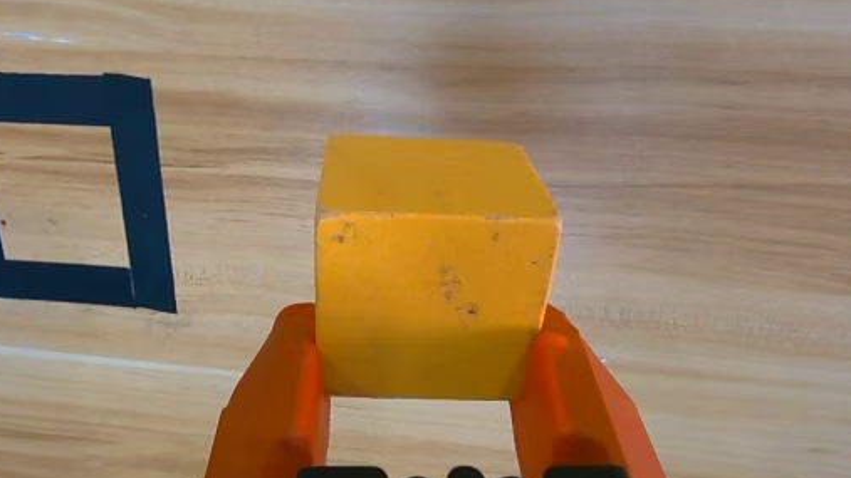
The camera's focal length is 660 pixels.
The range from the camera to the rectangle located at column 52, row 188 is 28.0 cm.
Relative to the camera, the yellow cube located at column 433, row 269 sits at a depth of 12.0 cm.
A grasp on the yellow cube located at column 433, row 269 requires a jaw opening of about 4.3 cm.
